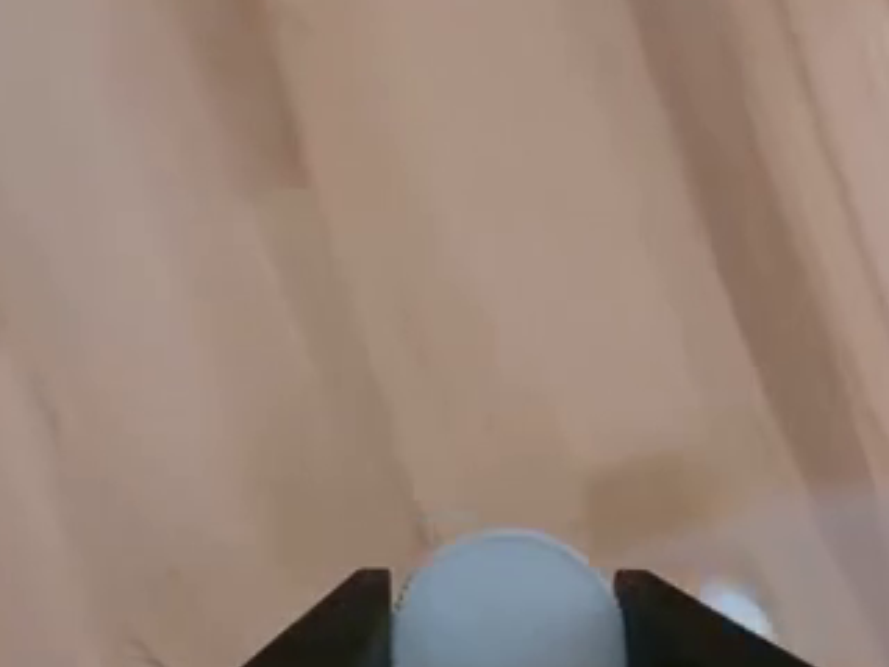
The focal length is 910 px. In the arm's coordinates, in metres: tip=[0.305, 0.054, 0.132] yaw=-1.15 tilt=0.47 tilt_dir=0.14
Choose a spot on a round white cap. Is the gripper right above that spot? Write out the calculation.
Round white cap: at (509, 623)
Spot straight below the gripper: (521, 602)
Error right in the picture ≈ -0.006 m
Error up in the picture ≈ -0.001 m
Picture right, in the arm's axes = (cos(yaw), sin(yaw)) = (cos(-1.15), sin(-1.15)) = (0.408, -0.913)
Picture up, in the arm's axes = (-sin(yaw), cos(yaw)) = (0.913, 0.408)
Move = error right × picture right + error up × picture up = -0.006 × (0.408, -0.913) + (-0.001) × (0.913, 0.408) = (-0.003, 0.005) m
New position = tip + move = (0.305, 0.054) + (-0.003, 0.005) = (0.302, 0.059) m
Length of the move = √((-0.003)² + 0.005²) = 0.006 m
Lined up (within 0.02 m)? 0.006 < 0.02, so yes
